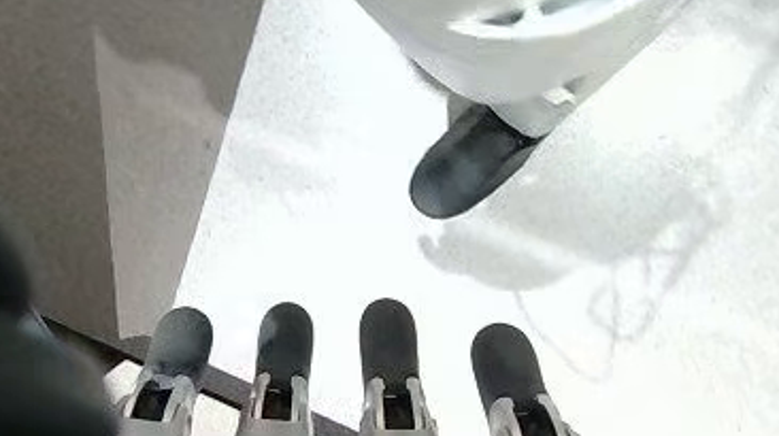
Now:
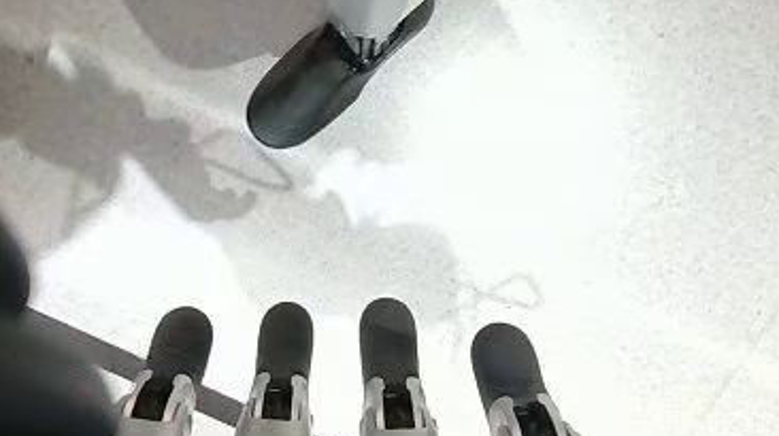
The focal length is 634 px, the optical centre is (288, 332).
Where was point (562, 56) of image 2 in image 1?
[755, 103]
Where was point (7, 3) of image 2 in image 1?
[185, 97]
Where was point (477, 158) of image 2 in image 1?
[656, 214]
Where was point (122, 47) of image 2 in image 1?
[288, 129]
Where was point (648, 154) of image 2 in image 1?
out of view
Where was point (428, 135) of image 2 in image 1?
[600, 193]
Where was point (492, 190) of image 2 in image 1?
[673, 246]
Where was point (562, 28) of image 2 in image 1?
[755, 74]
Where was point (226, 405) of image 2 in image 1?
out of view
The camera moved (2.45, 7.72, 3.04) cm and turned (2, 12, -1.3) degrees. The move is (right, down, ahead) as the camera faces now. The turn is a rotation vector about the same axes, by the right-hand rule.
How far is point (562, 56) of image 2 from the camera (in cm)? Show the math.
Same point in image 1: (755, 103)
Lens distortion: small
Corrected for the turn = (755, 103) rotated by (-2, -12, 1.3) degrees = (576, 161)
Disparity in y = 161 − 56 = 105 px
Pixels from centre = 161 − 332 = -171 px
Depth = (focal length × move down − pixels from centre × move ahead) / disparity = (634 × 7.72 − (-171) × 3.04) / 105 = (4894.48 − (-519.84)) / 105 = 5414.32 / 105 = 51.6 cm
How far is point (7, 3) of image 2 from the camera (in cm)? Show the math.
Same point in image 1: (185, 97)
Lens distortion: small
Corrected for the turn = (185, 97) rotated by (-2, -12, 1.3) degrees = (50, 105)
Disparity in y = 105 − 3 = 102 px
Pixels from centre = 105 − 332 = -227 px
Depth = (focal length × move down − pixels from centre × move ahead) / disparity = (634 × 7.72 − (-227) × 3.04) / 102 = (4894.48 − (-690.08)) / 102 = 5584.56 / 102 = 54.8 cm
